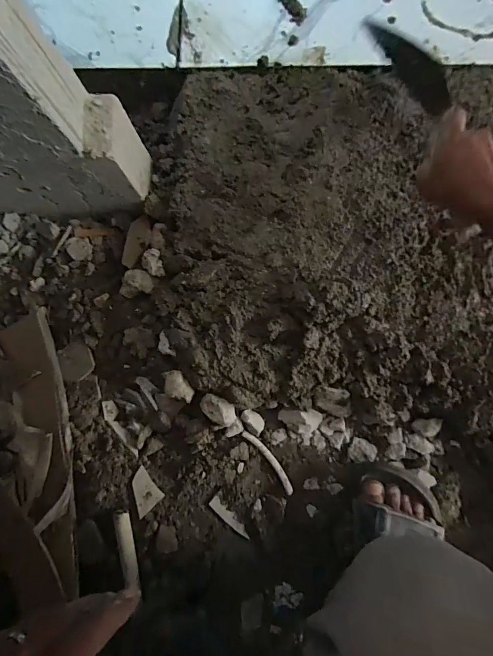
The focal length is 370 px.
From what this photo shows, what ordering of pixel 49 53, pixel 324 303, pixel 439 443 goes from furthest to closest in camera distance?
1. pixel 439 443
2. pixel 324 303
3. pixel 49 53

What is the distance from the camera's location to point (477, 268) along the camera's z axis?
516 millimetres

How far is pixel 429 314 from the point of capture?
0.516 metres

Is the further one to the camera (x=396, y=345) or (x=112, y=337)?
(x=112, y=337)

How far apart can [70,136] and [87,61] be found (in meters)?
0.250

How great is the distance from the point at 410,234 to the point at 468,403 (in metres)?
0.238

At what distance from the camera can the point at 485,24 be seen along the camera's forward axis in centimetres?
53.5

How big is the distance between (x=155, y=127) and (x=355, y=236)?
35.6 centimetres

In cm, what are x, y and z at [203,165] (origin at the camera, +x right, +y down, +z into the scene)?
(-6.4, -23.3, 52.5)

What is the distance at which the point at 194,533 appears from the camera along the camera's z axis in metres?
0.529

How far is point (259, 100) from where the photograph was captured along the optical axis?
0.531 meters

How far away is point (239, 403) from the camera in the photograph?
0.508 metres

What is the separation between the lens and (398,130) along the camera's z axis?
0.534 metres

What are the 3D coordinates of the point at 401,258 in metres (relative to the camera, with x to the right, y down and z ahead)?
(0.207, -0.094, 0.517)

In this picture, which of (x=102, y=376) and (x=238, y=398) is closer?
(x=238, y=398)

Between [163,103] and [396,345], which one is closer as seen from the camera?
[396,345]

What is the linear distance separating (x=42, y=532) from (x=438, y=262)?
0.670 metres

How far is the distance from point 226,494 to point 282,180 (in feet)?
1.507

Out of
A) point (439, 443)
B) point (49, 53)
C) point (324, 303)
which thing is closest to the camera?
point (49, 53)

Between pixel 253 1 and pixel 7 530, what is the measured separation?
2.893 ft

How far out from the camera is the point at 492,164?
0.376 meters

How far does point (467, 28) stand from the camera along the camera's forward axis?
0.536m

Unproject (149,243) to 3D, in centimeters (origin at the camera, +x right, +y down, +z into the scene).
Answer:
(-15.1, -13.1, 55.7)
